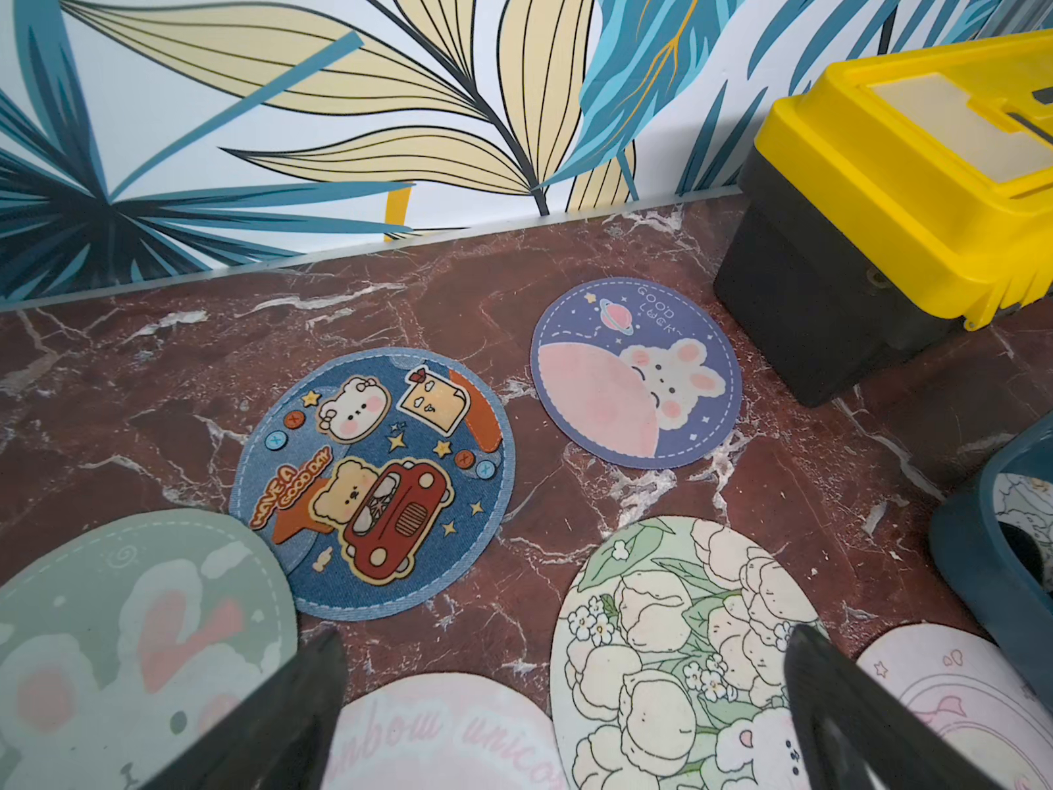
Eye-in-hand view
Is the purple bunny coaster at [634, 360] too wide to fit in a gripper that opens to 100 mm? (yes/no)
=> yes
How should the purple bunny coaster at [634, 360] be displaced, using the camera's left/right, up/down and forward/back directions, so that it sits where the tulip coaster at [682, 610] is? Measure in millimeters. Positive means right and up and forward.
=> (16, -153, -93)
